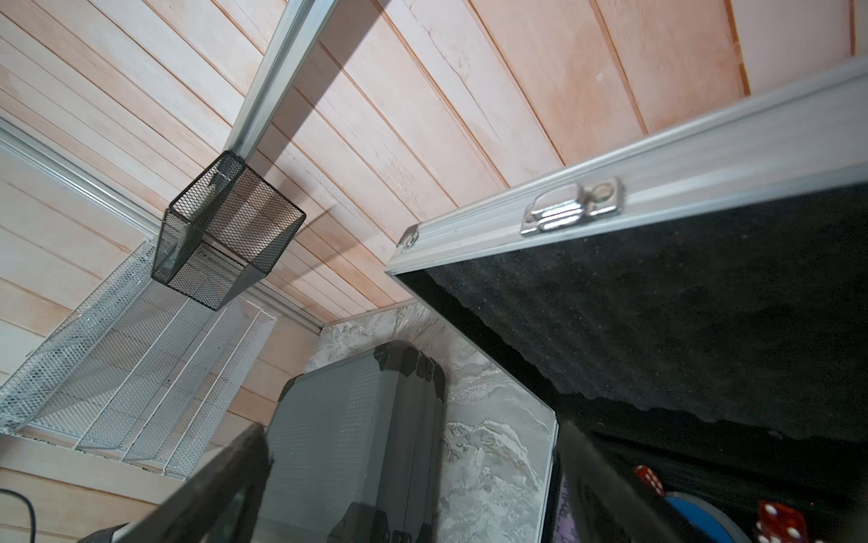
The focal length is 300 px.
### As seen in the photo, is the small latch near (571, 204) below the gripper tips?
No.

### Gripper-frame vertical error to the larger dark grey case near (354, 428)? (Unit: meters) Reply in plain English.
In the gripper's frame, the vertical correction needed to align with the larger dark grey case near (354, 428) is 0.226 meters down.

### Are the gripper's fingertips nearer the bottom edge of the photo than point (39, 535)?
No.

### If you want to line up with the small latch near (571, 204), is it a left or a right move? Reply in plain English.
In this image, the small latch near (571, 204) sits on the gripper's right.

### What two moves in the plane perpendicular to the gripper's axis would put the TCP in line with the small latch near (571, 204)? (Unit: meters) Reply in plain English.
To center the small latch near (571, 204) on the tool axis, the gripper moves 0.059 meters right and 0.056 meters up.

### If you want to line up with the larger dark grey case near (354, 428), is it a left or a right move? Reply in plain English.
In this image, the larger dark grey case near (354, 428) sits on the gripper's left.

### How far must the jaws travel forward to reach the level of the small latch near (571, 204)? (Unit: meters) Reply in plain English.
In the gripper's forward direction, the gap from the tips to the small latch near (571, 204) measures 0.053 meters.

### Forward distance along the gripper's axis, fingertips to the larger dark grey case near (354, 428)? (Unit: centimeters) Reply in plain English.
The forward distance from the fingertips along the approach axis to the larger dark grey case near (354, 428) is 17.5 centimeters.

